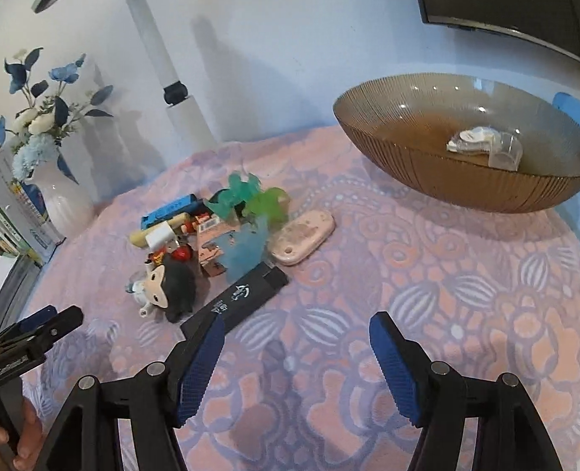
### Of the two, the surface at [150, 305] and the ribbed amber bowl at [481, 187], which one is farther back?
the surface at [150, 305]

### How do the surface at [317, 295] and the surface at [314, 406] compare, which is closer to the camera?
the surface at [314, 406]

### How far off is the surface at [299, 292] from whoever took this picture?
6.7 inches

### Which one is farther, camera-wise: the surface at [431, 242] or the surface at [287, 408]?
the surface at [431, 242]

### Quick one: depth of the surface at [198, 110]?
13.0 inches

